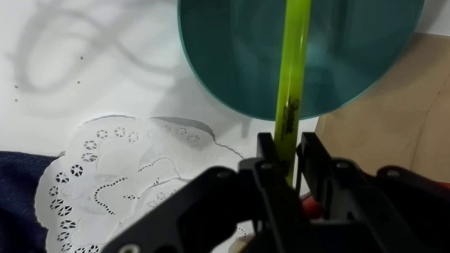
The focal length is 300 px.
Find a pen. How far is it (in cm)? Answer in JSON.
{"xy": [293, 53], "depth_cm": 14.8}
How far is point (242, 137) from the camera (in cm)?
34.4
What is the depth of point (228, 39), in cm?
26.1
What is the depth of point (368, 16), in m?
0.254
